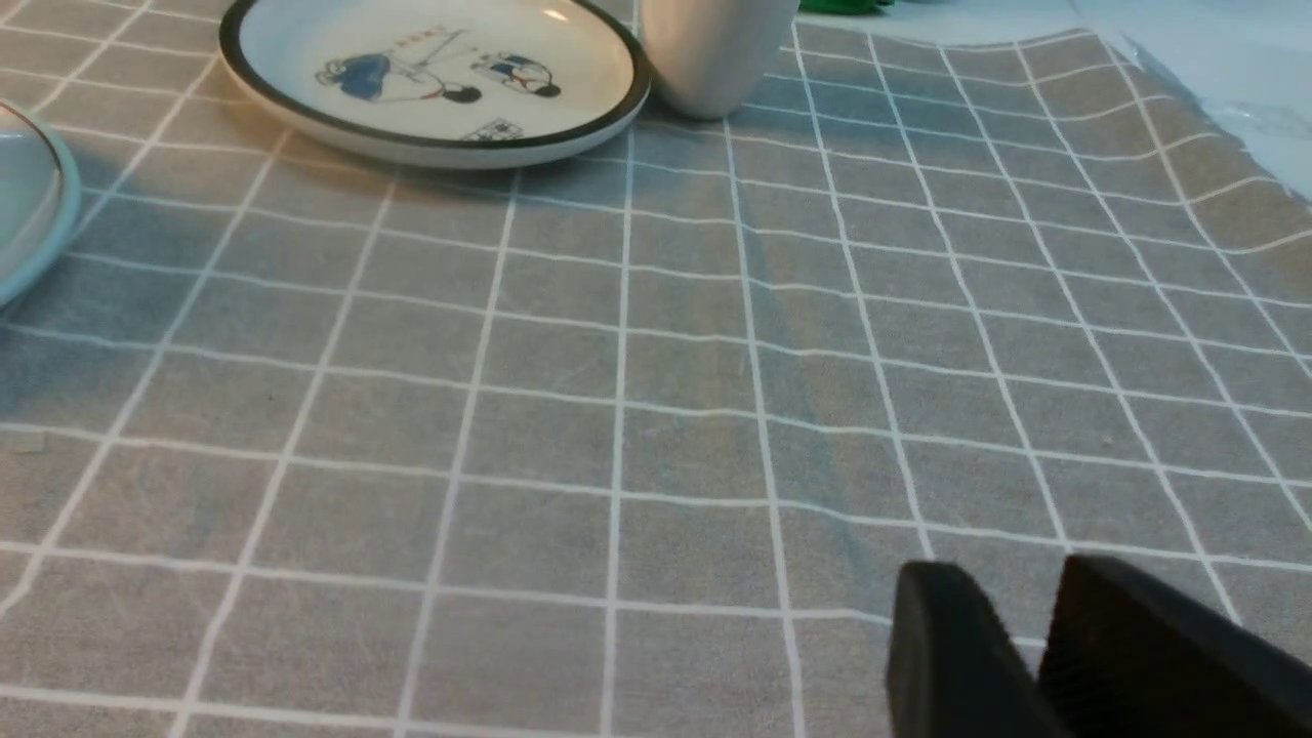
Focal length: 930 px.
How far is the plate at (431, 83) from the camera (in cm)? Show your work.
Physical size ≈ 17.5 cm
Opposite edges: (238, 84), (650, 84)
Size in the image = 650 - 238 = 412 px
Distance from the camera = focal length · physical size / size in the image = 930 · 17.5 / 412 = 39.5 cm
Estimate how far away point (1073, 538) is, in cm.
30.2
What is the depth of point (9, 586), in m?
0.228
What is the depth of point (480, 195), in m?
0.387
